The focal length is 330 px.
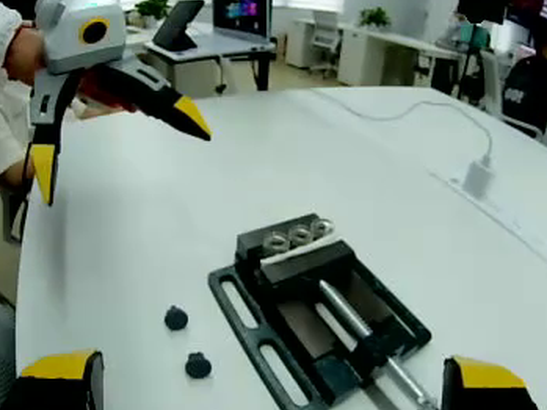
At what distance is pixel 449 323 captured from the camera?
0.253m

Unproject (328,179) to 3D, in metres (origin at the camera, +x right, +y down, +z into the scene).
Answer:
(0.074, -0.035, 0.444)

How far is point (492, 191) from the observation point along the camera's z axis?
0.459 metres

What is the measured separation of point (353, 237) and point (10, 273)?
144.2 centimetres

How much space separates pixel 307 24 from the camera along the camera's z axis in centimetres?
388.8

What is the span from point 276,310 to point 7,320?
9.45 inches

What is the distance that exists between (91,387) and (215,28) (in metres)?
1.068

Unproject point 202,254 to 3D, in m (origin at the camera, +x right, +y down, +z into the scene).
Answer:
(-0.067, 0.047, 0.309)

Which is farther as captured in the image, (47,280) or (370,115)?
(370,115)

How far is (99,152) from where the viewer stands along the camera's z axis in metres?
0.467

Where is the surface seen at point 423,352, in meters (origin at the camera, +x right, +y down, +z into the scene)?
(0.122, 0.119, 0.230)

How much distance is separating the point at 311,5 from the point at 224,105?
15.260 feet

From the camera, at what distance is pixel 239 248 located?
0.275 m

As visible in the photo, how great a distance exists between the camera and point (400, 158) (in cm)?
51.9

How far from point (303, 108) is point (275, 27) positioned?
4.348m

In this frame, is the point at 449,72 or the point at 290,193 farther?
the point at 449,72

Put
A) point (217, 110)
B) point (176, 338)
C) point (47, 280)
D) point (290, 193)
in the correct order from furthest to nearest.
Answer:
point (217, 110) > point (290, 193) > point (47, 280) > point (176, 338)

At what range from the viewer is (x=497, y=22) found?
7.448ft

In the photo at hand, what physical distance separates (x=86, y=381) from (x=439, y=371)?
243mm

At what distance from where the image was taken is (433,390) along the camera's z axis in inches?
7.86

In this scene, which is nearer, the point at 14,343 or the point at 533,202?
the point at 14,343

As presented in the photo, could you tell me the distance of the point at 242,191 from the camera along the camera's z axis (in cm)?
40.3

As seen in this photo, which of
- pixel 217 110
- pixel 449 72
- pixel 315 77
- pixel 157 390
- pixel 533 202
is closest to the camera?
pixel 157 390
